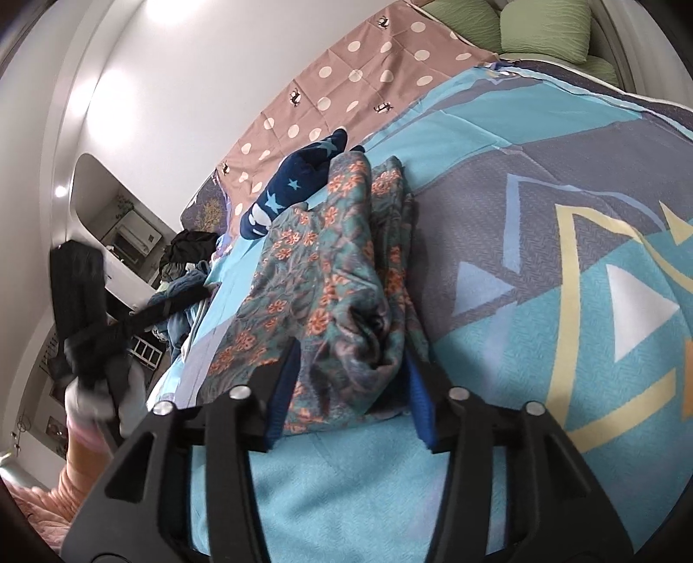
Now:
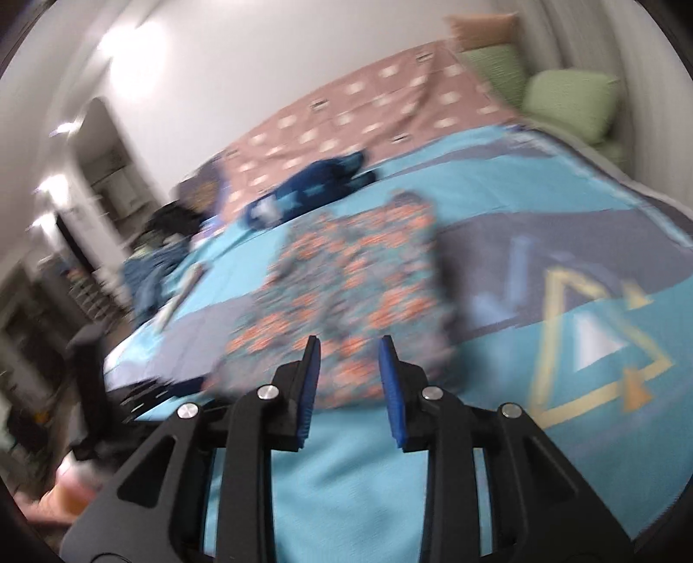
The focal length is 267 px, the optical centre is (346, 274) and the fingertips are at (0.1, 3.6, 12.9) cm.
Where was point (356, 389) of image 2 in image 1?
[317, 408]
